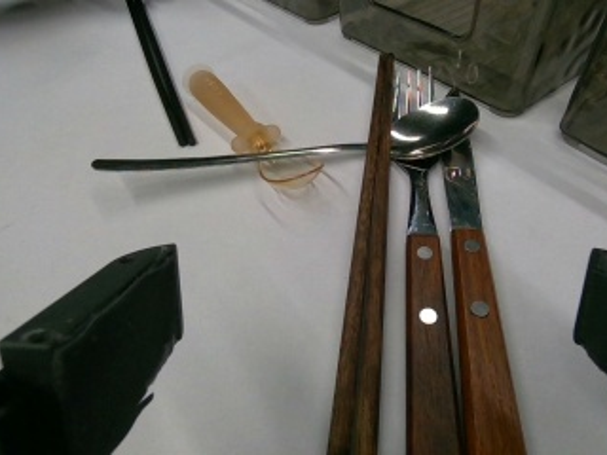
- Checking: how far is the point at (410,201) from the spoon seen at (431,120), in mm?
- 45mm
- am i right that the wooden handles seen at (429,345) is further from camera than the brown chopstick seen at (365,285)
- No
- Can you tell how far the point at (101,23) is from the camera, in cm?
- 36.4cm
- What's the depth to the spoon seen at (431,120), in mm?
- 192mm
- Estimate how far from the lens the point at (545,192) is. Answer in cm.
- 17.5cm
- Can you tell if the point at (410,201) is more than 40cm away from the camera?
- No
